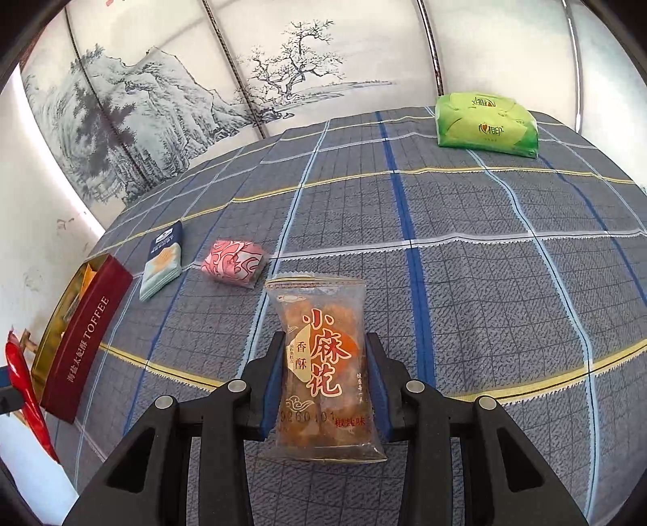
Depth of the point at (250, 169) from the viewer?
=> ~37.5 cm
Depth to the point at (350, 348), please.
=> ~10.5 cm
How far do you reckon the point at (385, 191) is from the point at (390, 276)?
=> ~10.2 cm
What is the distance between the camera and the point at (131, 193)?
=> ~73.6 cm
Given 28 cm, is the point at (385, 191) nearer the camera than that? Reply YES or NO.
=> YES
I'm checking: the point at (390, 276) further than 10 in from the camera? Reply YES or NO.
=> NO
